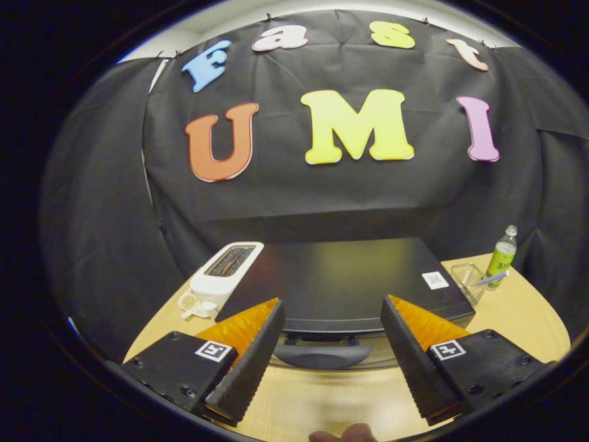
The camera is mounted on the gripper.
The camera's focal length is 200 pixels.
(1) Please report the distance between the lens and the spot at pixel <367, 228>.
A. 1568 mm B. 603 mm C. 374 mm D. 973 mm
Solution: B. 603 mm
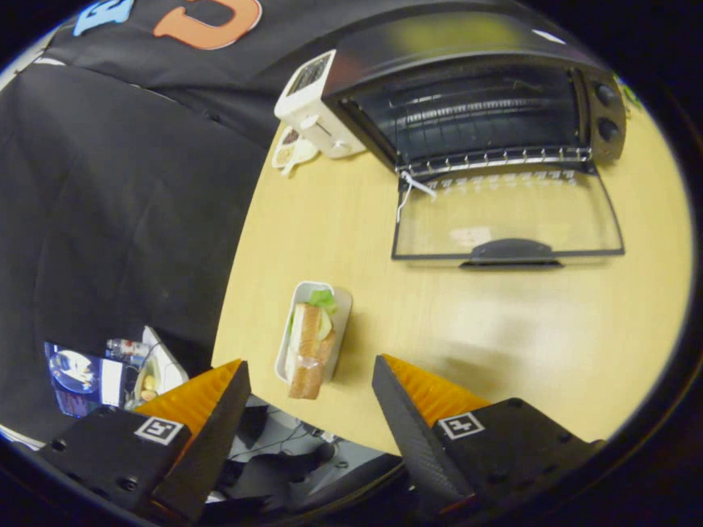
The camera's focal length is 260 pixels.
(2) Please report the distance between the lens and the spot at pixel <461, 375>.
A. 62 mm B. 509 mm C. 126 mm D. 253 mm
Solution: D. 253 mm
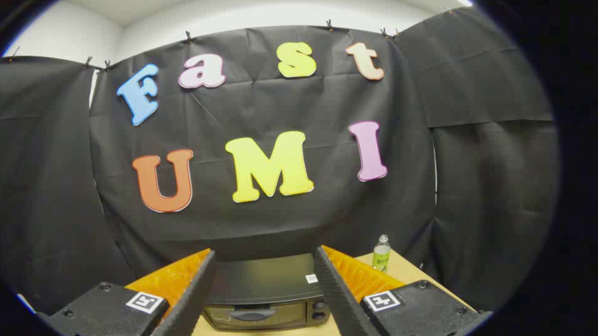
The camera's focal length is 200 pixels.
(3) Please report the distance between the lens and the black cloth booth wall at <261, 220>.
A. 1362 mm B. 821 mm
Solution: B. 821 mm
